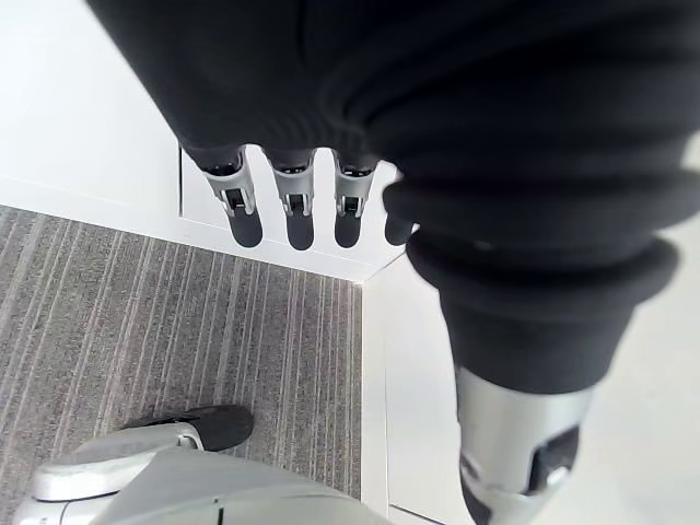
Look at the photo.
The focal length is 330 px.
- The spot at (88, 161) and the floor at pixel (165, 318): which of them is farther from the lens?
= floor at pixel (165, 318)
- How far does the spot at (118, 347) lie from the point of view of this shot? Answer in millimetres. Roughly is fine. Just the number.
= 521
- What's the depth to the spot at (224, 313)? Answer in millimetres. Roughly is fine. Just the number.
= 606
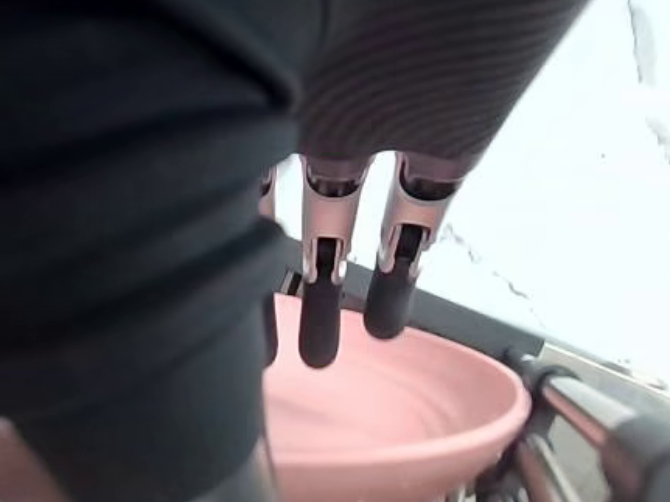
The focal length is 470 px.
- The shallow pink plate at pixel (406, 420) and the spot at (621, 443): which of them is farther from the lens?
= shallow pink plate at pixel (406, 420)
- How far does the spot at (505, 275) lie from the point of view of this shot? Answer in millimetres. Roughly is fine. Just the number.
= 409
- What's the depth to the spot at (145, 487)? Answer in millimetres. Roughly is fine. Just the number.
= 60
